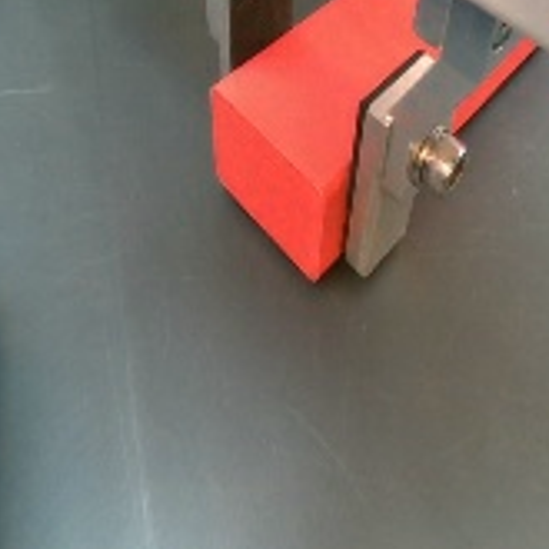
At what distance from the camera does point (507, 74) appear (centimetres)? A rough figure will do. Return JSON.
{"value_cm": 17}

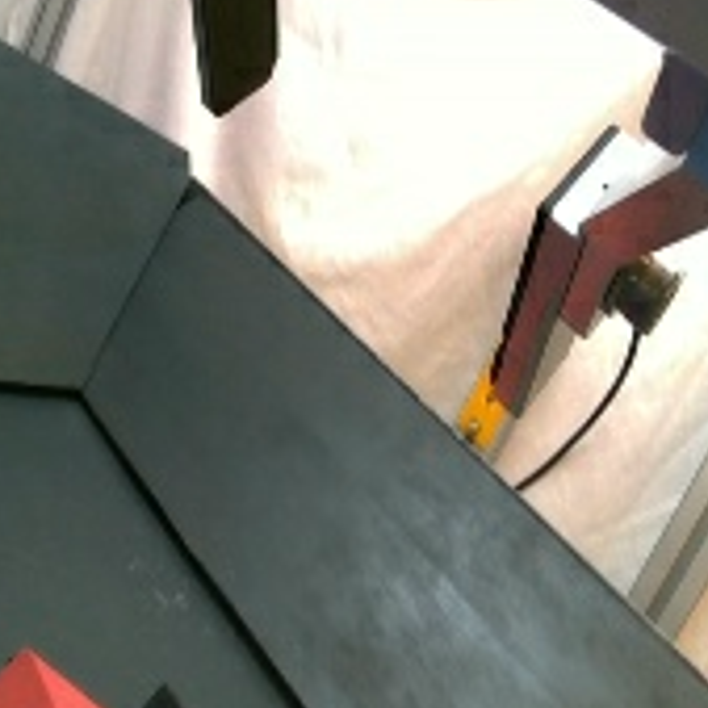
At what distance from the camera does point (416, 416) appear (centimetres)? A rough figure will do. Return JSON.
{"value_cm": 54}

